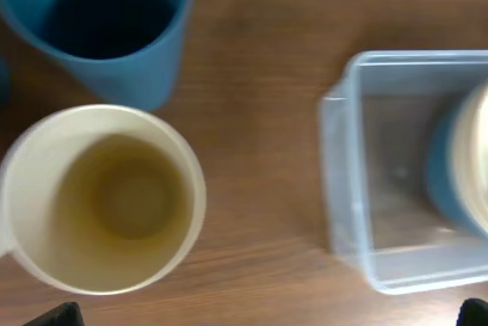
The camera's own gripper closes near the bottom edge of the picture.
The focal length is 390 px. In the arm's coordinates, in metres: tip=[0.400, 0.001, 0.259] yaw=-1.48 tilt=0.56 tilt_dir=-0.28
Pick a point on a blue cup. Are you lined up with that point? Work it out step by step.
Blue cup: at (100, 17)
Where the gripper would land: (209, 239)
Error right in the image ~ -0.089 m
Error up in the image ~ 0.172 m
Image right, in the arm's axes = (cos(yaw), sin(yaw)) = (cos(-1.48), sin(-1.48)) = (0.091, -0.996)
Image up, in the arm's axes = (-sin(yaw), cos(yaw)) = (0.996, 0.091)
Move = error right * image right + error up * image up = -0.089 * (0.091, -0.996) + 0.172 * (0.996, 0.091) = (0.163, 0.104) m
Goal = tip + move = (0.400, 0.001) + (0.163, 0.104) = (0.563, 0.105) m
Length of the move = sqrt(0.163**2 + 0.104**2) = 0.193 m
Lined up (within 0.02 m)? 0.193 >= 0.02, so no
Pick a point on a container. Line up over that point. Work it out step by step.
Container: at (413, 254)
Where the gripper would land: (209, 239)
Error right in the image ~ 0.207 m
Error up in the image ~ -0.018 m
Image right, in the arm's axes = (cos(yaw), sin(yaw)) = (cos(-1.48), sin(-1.48)) = (0.091, -0.996)
Image up, in the arm's axes = (-sin(yaw), cos(yaw)) = (0.996, 0.091)
Move = error right * image right + error up * image up = 0.207 * (0.091, -0.996) + (-0.018) * (0.996, 0.091) = (0.001, -0.208) m
Goal = tip + move = (0.400, 0.001) + (0.001, -0.208) = (0.401, -0.207) m
Length of the move = sqrt(0.001**2 + (-0.208)**2) = 0.208 m
Lined up already (within 0.02 m)? 0.208 >= 0.02, so no
